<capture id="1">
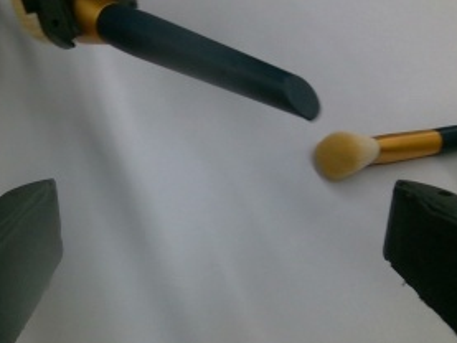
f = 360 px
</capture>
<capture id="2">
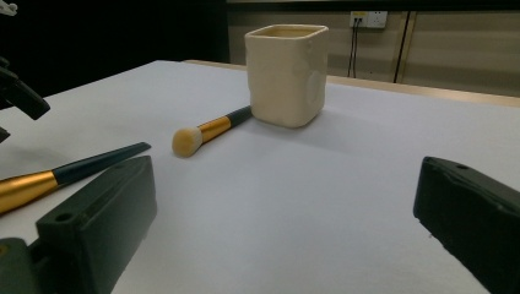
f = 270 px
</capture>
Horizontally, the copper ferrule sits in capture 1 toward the right.
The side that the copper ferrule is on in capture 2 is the left.
